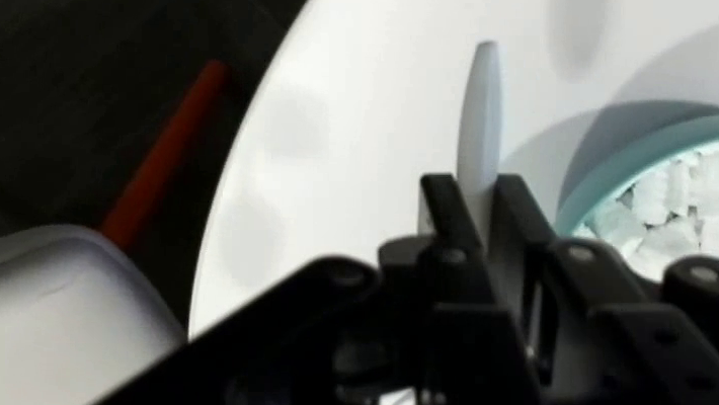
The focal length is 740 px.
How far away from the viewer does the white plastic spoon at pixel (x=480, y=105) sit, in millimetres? 176 millimetres
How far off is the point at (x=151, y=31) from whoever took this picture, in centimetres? 103.6 centimetres
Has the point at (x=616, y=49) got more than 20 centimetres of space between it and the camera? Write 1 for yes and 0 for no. 1
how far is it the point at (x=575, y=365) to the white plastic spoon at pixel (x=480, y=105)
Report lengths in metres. 0.076 metres
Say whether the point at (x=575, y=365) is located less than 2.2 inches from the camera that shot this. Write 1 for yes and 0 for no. 0
